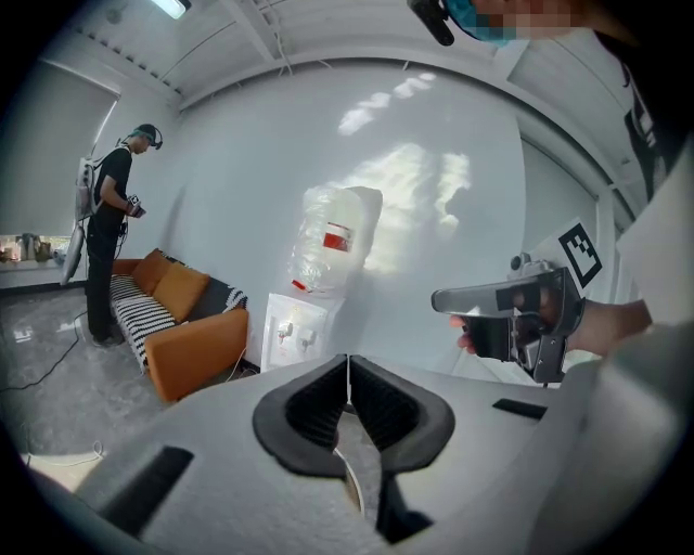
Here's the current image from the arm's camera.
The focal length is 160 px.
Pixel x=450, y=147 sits 77 cm from the camera.
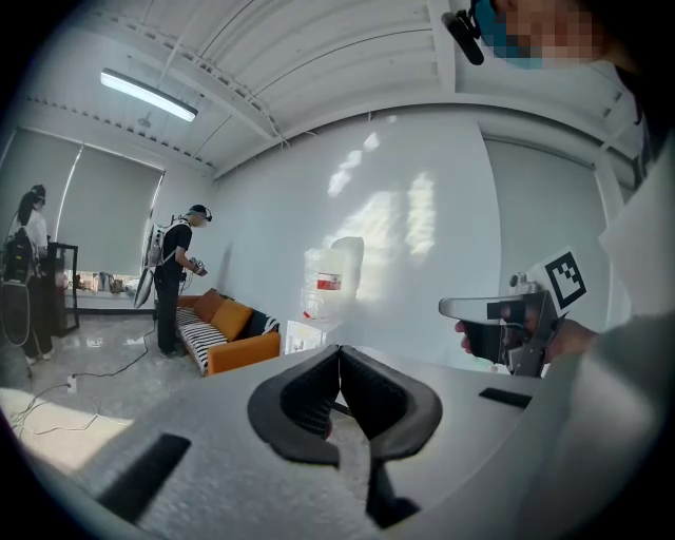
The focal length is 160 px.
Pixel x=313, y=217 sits 141 cm from the camera.
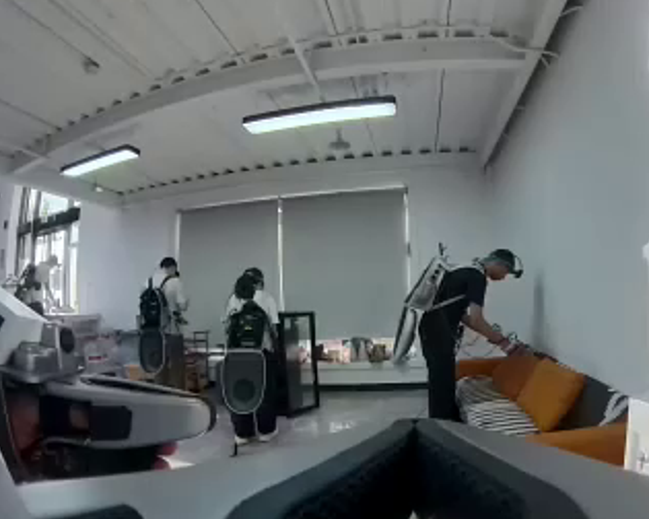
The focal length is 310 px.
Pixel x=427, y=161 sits 365 cm from the camera.
